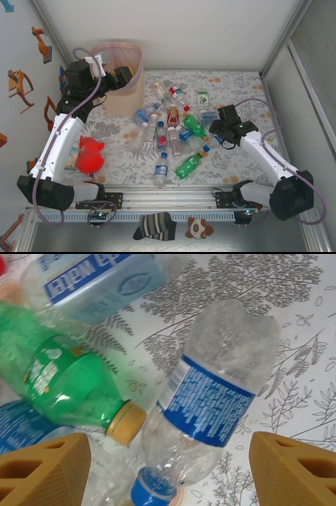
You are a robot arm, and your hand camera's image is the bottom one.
Only counting the approach direction, the green bottle located at [63, 372] is forward of the fingertip plane by 7.8 centimeters.
With respect to the gripper tips, the lateral displacement of the green bottle located at [63, 372] is 7.4 centimeters left.
